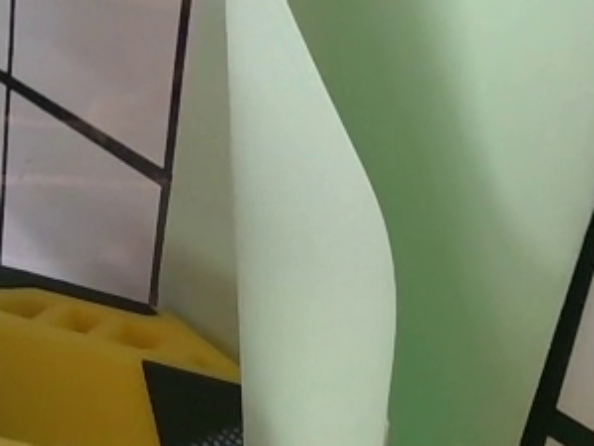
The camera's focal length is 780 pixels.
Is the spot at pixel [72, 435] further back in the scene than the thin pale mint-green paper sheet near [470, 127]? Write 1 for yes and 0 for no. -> 1
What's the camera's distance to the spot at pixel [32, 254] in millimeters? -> 237
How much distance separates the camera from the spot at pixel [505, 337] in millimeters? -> 101
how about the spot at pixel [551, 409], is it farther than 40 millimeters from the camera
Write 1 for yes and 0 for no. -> 1
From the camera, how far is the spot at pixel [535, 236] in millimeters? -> 97
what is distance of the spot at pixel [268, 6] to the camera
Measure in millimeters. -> 108
